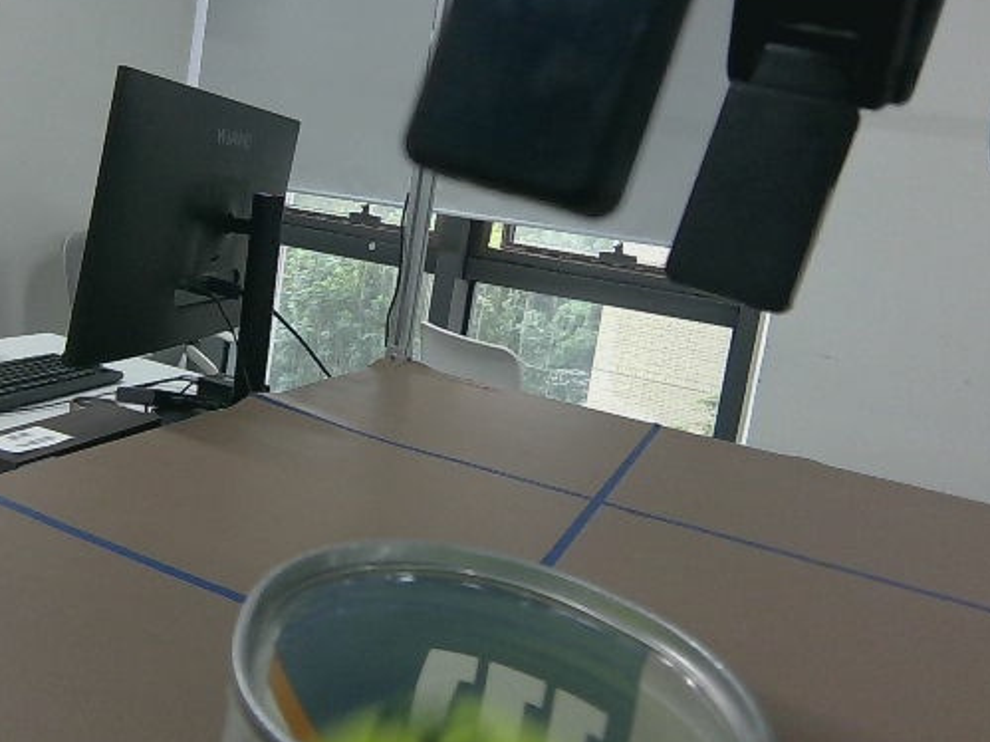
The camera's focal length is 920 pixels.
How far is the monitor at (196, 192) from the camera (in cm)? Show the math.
Real size ≈ 31.5 cm
Edge pixels: (167, 348), (215, 95)
Size in pixels = √((215 - 167)² + (348 - 95)²) = 258 px
Depth = focal length × real size / size in pixels = 920 × 31.5 / 258 = 112.3 cm
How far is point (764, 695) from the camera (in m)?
0.557
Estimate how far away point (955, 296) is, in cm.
217.8
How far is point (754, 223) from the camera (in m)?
0.161
